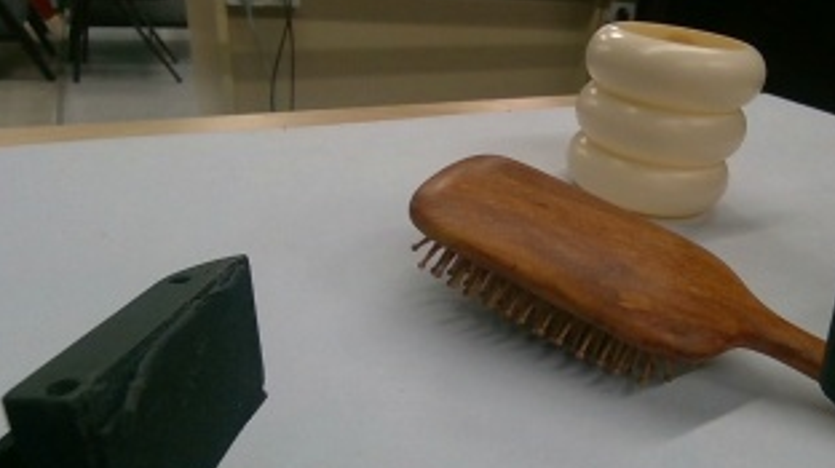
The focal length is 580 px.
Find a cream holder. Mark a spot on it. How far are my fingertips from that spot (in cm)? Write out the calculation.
Where the fingertips would meet: pixel (531, 278), depth ~ 11.2 cm
Cream holder: pixel (678, 76), depth ~ 30.8 cm
Ahead = object depth - fingertip depth = 30.8 - 11.2 = 19.6 cm
Right of the fingertips ~ 9.6 cm
Down from the fingertips ~ -10.4 cm
Total distance = sqrt(ahead**2 + right**2 + down**2) = sqrt(19.6**2 + 9.6**2 + (-10.4)**2) = 24.2 cm
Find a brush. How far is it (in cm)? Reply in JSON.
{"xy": [584, 268], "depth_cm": 21.1}
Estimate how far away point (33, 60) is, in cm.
279.7
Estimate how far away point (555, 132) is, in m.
0.497
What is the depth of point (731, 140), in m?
0.338
